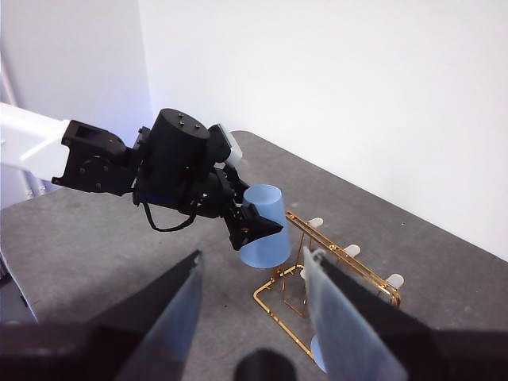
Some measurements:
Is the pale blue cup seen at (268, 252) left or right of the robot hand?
Right.
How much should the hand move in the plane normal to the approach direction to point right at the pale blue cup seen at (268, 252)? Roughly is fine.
1 centimetre to the right, then 19 centimetres down.
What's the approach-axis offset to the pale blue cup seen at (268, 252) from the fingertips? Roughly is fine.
32 centimetres.
